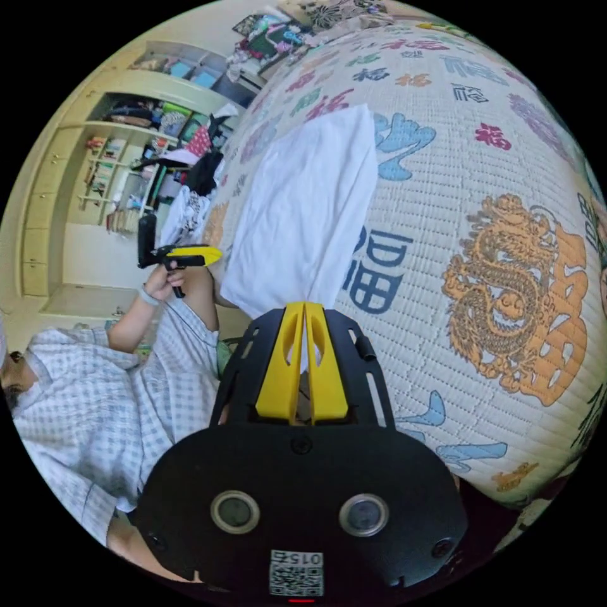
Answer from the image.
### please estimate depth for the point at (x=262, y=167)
26.0 cm from the camera.

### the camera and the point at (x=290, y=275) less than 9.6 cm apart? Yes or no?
No

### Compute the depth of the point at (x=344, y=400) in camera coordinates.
I'd say 6.2 cm.

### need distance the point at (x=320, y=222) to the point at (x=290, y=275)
Around 6.9 cm, point to point.

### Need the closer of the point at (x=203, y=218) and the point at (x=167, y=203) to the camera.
The point at (x=203, y=218), I think.

